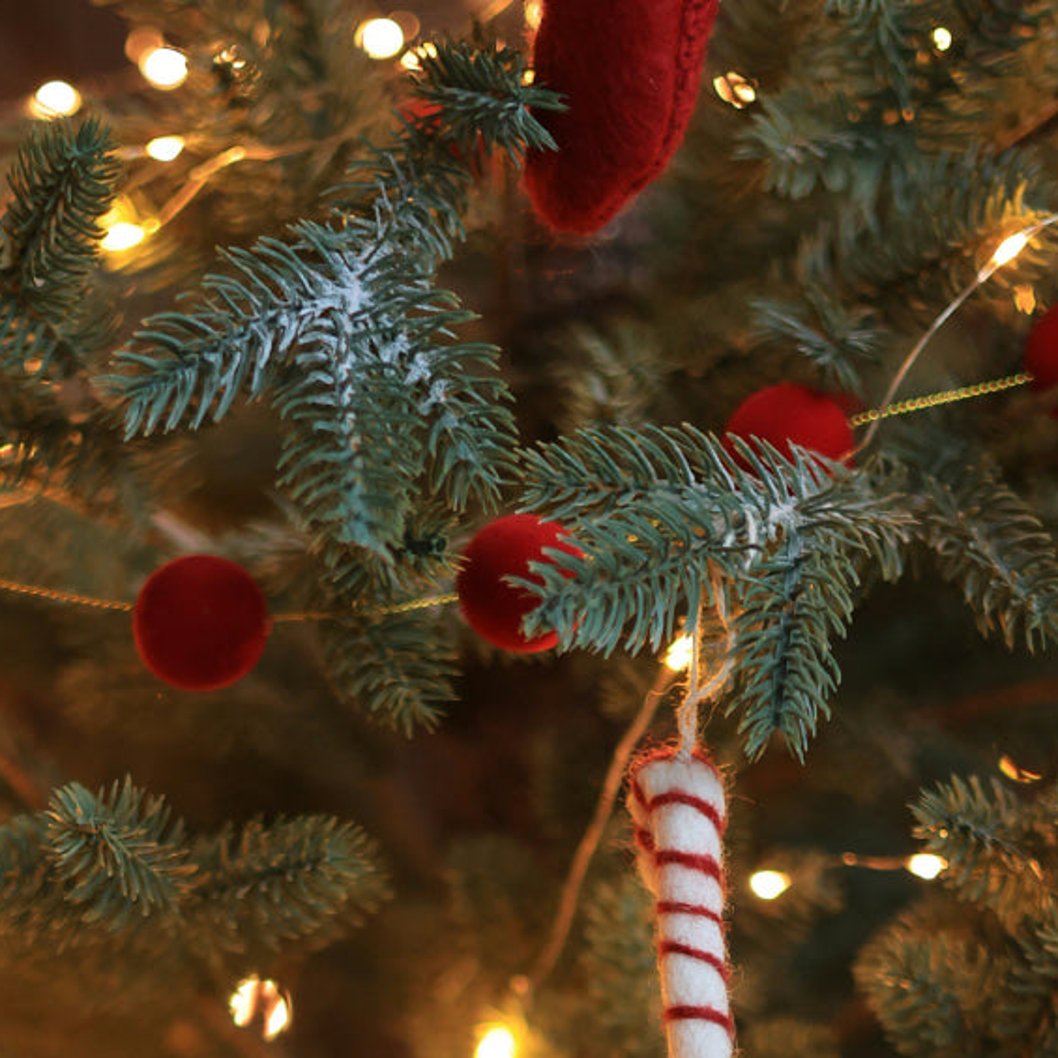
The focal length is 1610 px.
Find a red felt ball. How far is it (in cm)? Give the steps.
Position in the image: (796, 420)
Edge pixels: (734, 409), (854, 437)
Size in pixels = √((854 − 734)² + (437 − 409)²) = 123 px
Actual size ≈ 2.3 cm
Depth = focal length × actual size / size in pixels = 1610 × 2.3 / 123 = 30.1 cm
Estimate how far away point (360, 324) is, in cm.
24.9
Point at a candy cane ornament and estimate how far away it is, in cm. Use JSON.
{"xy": [684, 909], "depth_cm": 26.2}
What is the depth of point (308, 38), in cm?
32.5
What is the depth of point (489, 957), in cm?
38.6
